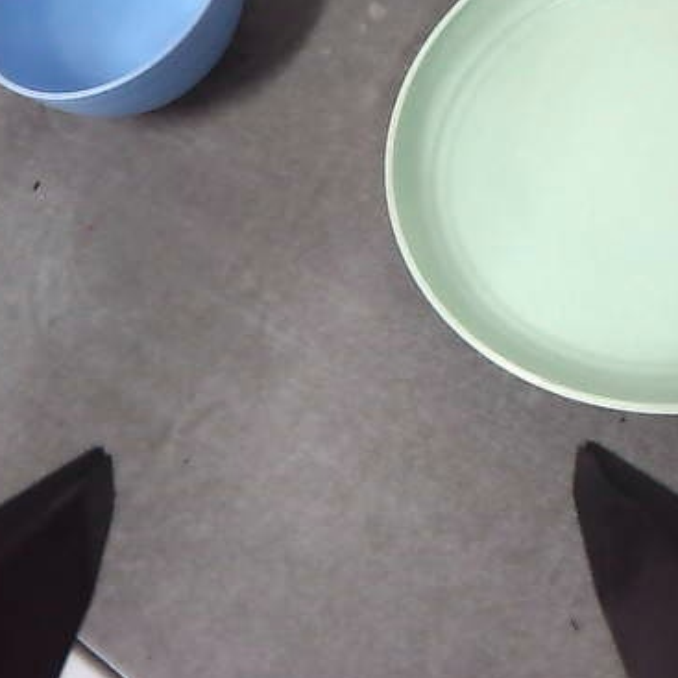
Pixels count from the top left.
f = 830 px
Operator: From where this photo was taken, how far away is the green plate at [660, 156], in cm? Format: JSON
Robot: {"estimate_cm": 32.1}
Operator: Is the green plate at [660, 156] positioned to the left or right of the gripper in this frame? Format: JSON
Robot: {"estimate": "right"}
